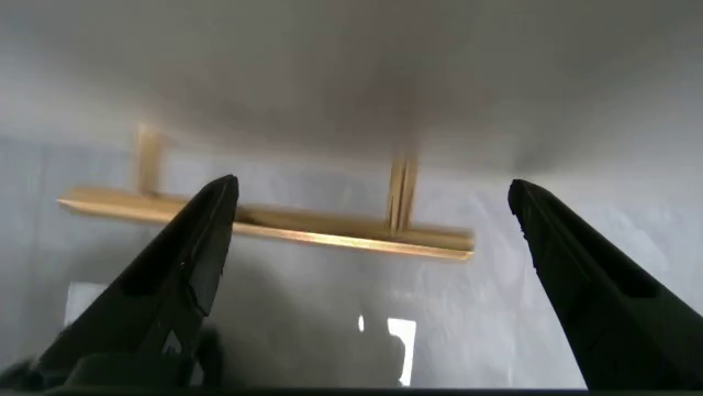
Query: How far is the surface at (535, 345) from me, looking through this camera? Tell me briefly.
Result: About 55.6 cm from the camera.
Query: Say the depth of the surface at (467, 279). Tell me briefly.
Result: Estimated at 55.9 cm.
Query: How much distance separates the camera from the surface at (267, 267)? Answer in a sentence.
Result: I'd estimate 57.9 cm.
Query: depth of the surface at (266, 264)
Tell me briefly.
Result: 57.9 cm from the camera.
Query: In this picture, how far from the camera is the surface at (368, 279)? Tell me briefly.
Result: 56.8 cm, roughly.
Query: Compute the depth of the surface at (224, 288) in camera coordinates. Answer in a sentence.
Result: The depth is 58.7 cm.
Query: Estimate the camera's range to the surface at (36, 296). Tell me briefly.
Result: About 59.9 cm from the camera.
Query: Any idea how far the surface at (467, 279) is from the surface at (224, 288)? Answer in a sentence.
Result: It comes to 39.0 cm.
